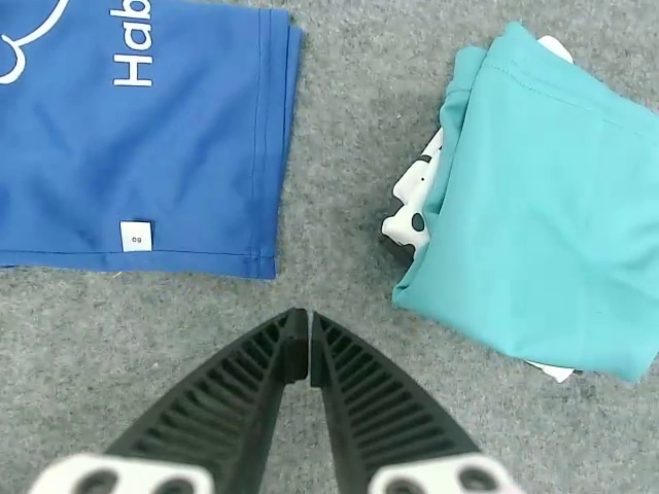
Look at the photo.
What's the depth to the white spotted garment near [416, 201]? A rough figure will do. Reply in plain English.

The white spotted garment near [416, 201] has a depth from the camera of 25 cm.

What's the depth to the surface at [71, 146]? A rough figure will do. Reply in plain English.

The surface at [71, 146] has a depth from the camera of 24 cm.

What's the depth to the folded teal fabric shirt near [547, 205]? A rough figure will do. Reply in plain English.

The folded teal fabric shirt near [547, 205] has a depth from the camera of 25 cm.

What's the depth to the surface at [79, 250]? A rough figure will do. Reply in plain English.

The surface at [79, 250] has a depth from the camera of 24 cm.

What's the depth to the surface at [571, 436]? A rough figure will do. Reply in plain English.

The surface at [571, 436] has a depth from the camera of 31 cm.

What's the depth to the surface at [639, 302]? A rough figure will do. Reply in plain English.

The surface at [639, 302] has a depth from the camera of 26 cm.

